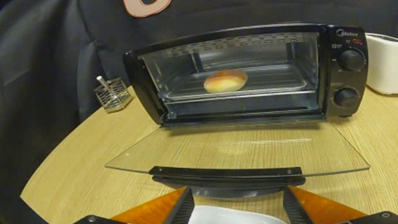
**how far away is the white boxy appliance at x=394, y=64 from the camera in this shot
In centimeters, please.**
22.7 cm

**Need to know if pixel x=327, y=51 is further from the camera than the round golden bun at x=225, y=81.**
no

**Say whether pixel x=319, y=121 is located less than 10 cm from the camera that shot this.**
no

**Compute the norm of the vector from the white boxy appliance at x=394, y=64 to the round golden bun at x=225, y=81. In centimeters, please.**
34.6 cm

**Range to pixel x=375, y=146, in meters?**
0.194 m

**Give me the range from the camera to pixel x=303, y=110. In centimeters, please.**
27.9 cm

